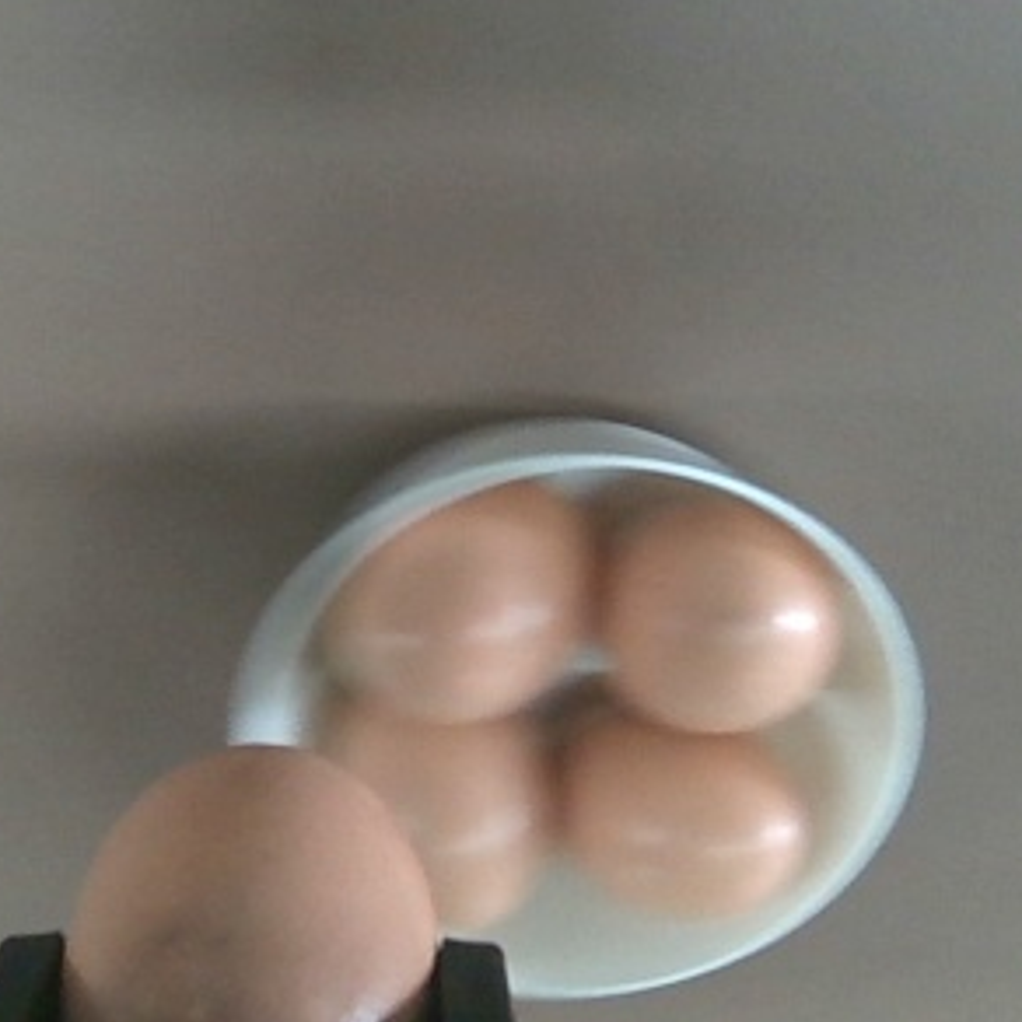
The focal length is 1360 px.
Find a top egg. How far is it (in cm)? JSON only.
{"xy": [460, 617], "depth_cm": 21.7}
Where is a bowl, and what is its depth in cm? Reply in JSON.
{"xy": [848, 747], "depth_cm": 24.4}
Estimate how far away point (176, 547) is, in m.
0.27
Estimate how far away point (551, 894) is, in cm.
26.2
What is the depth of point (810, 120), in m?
0.23
